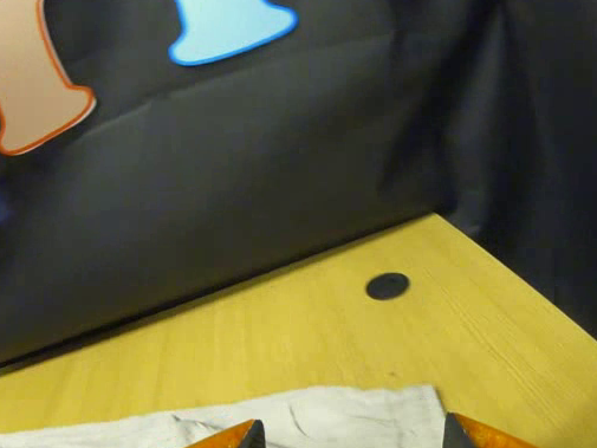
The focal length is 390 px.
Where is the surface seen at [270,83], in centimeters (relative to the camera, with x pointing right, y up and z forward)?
(-4.0, 20.5, 45.9)

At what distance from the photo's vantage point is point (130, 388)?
403mm

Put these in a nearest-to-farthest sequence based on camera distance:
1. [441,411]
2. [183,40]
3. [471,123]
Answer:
1. [441,411]
2. [183,40]
3. [471,123]

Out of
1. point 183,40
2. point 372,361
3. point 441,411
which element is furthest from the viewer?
point 183,40

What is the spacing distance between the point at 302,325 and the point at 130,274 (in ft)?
0.855

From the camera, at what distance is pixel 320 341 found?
1.291 ft

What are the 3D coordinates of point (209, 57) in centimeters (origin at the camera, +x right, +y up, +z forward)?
(-11.8, 24.3, 43.6)

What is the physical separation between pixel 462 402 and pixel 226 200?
38.3 centimetres

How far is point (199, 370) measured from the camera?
40.5 centimetres

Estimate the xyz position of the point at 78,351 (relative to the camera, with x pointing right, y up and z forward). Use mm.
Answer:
(-370, -220, 519)

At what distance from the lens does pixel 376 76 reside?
19.08 inches

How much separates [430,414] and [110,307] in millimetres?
473

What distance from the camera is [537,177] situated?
23.02 inches

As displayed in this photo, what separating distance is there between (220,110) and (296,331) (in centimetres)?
31.9

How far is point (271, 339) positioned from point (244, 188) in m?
0.219

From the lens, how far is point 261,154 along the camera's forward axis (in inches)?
19.03

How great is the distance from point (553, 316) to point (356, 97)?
389 mm

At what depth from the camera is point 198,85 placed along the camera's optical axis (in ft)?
1.454

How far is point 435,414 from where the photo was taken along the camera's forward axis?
0.258m

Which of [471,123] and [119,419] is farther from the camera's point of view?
[471,123]

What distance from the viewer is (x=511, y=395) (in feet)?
0.813

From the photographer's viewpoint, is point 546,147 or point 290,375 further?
point 546,147
